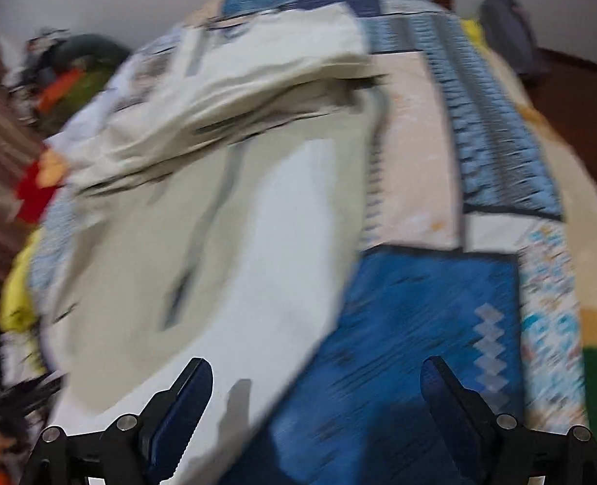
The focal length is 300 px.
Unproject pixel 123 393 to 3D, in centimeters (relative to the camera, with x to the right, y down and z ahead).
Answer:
(-11.2, 9.0, 14.5)

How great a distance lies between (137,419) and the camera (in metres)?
0.068

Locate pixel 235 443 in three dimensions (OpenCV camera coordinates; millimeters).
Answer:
(-32, 95, 117)

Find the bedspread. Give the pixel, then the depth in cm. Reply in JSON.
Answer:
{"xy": [410, 338], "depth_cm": 13.7}

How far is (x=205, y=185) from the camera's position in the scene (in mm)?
279

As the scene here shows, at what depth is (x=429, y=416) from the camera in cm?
11.0

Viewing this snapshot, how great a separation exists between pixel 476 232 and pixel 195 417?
0.177m

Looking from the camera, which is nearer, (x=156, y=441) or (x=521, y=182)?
(x=156, y=441)

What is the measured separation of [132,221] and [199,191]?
0.147 m

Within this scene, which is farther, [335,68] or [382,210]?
[335,68]

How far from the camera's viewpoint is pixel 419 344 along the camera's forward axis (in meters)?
0.134

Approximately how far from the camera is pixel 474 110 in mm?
211

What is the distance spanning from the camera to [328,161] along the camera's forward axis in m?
0.223

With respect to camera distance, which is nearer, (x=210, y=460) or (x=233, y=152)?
(x=210, y=460)

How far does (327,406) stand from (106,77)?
203.5cm

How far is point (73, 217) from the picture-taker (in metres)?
0.430

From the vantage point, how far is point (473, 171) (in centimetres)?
18.0

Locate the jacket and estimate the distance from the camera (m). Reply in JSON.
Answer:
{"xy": [240, 241], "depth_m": 0.205}

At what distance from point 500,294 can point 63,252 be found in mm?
593
